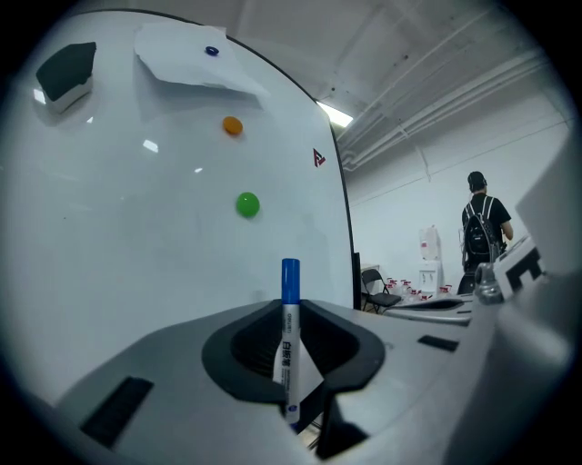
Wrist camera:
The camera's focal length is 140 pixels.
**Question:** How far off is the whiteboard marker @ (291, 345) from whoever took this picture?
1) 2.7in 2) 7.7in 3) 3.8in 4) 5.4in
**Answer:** 3

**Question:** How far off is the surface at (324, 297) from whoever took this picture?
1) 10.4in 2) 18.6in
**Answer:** 1

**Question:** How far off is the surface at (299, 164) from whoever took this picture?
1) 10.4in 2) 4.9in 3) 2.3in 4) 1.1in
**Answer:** 1

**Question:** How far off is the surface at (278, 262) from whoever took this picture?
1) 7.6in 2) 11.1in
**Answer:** 1

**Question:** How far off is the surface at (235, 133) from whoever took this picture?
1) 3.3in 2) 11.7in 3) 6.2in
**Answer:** 3

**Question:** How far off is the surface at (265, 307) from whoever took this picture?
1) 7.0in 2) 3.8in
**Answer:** 2

